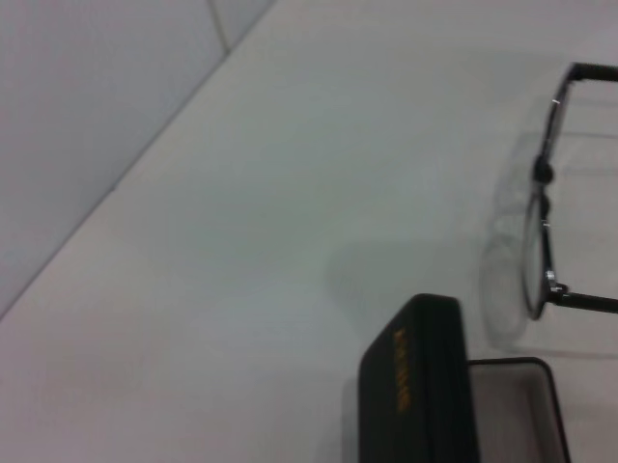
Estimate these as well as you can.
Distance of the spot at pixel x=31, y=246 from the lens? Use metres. 0.338m
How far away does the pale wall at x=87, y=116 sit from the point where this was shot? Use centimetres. 34.4cm
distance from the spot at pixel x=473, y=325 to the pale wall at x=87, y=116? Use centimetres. 24.3cm
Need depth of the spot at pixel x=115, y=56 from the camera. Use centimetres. 34.8cm
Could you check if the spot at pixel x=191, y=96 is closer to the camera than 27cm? no
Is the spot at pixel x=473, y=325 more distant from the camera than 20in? no
